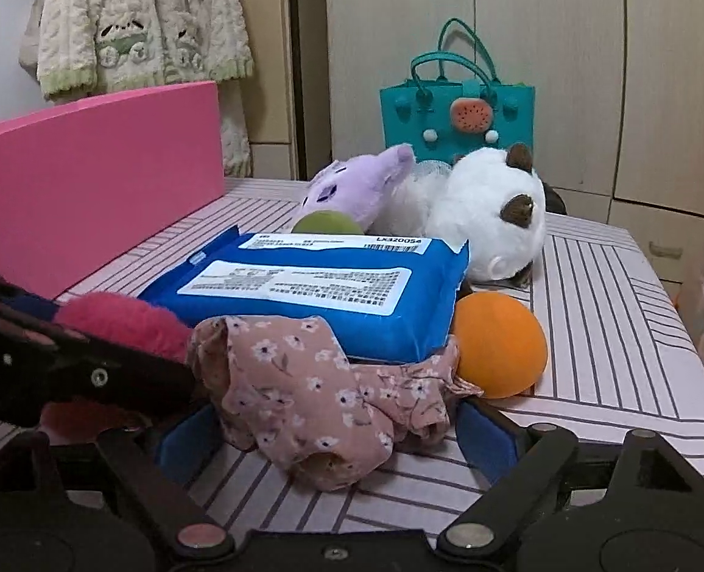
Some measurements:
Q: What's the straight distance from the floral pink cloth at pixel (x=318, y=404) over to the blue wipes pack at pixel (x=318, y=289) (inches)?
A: ~2.3 inches
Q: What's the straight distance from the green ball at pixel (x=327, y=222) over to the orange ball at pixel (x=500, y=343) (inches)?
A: ~4.9 inches
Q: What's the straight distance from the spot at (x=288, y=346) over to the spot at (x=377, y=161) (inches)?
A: ~7.3 inches
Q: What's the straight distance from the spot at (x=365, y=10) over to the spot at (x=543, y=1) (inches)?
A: ~16.3 inches
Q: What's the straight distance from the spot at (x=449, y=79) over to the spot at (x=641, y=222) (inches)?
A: ~22.7 inches
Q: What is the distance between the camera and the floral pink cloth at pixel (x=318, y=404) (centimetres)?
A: Looks like 10.7 centimetres.
